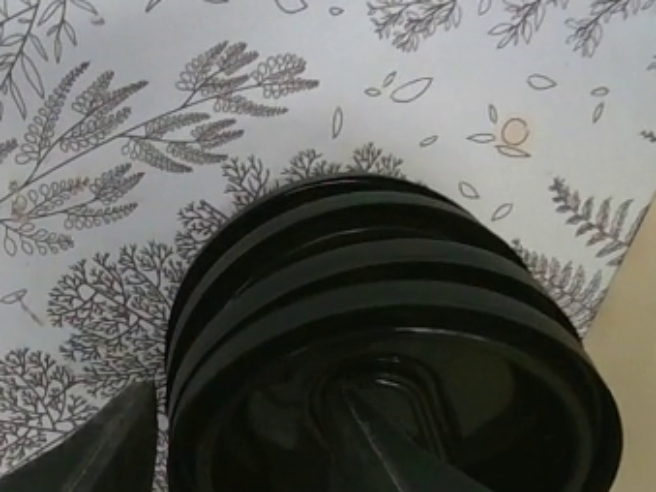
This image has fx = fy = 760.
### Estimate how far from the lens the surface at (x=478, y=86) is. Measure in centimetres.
approx. 20.5 cm

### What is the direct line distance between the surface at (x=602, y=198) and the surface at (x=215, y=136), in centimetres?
approx. 11.2 cm

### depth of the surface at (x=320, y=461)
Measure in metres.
approx. 0.167 m

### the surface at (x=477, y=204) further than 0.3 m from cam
no

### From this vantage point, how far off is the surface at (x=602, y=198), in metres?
approx. 0.225 m

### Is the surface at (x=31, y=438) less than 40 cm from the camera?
yes

